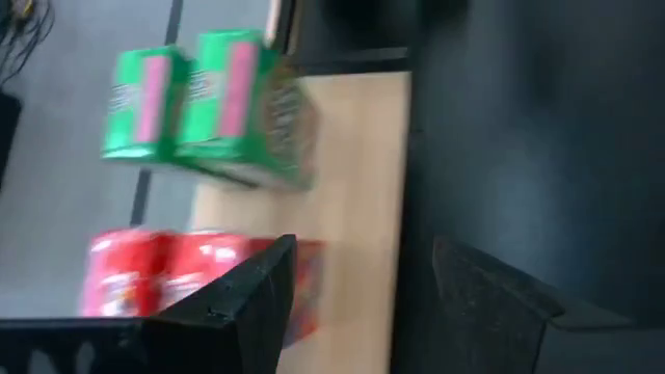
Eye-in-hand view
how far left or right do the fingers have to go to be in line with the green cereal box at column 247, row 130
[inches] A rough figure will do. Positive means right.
-2
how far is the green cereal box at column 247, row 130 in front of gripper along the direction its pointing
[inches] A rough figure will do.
3
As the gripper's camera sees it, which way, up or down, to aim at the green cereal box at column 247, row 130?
up
